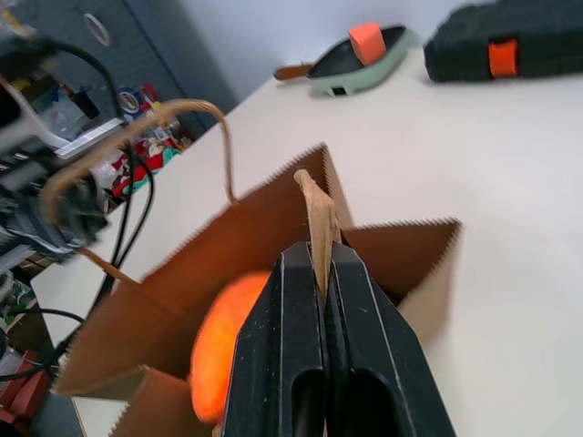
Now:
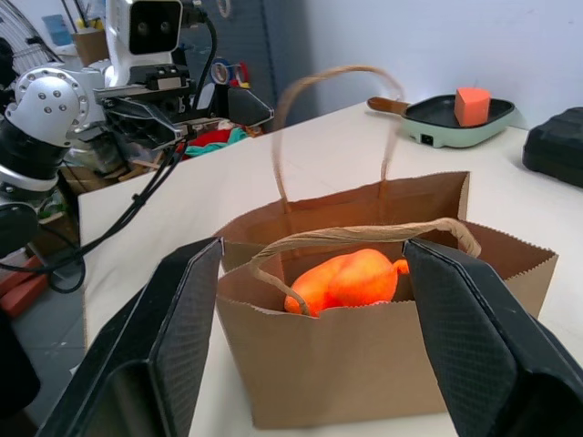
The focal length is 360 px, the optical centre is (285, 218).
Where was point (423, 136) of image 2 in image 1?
[334, 89]
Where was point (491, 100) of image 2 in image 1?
[382, 31]
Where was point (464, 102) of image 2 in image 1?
[358, 42]
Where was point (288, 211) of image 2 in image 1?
moved
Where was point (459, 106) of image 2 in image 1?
[356, 47]
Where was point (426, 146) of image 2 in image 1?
[342, 96]
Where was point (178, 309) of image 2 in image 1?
on the gripper
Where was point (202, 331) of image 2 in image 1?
on the gripper
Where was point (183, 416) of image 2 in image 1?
on the gripper
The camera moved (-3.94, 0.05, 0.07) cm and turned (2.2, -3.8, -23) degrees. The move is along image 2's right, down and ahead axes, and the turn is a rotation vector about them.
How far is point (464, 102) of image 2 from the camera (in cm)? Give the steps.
In image 1: (358, 42)
Lens distortion: small
With the camera's turn undone = (358, 42) rotated by (-2.2, 3.8, 23) degrees = (442, 102)
Parallax in x = 442 - 464 = -22 px
Pixels from centre = 442 - 285 = 157 px
Depth = (focal length · move right - pixels from centre · move ahead) / parallax = (360 · (-3.94) - 157 · 0.07) / (-22) = (-1418.4 - 10.99) / (-22) = -1429.39 / (-22) = 65.0 cm
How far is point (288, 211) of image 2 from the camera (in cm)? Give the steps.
In image 1: it moved, so can't triangulate
Depth by eye ≈ 27.0 cm
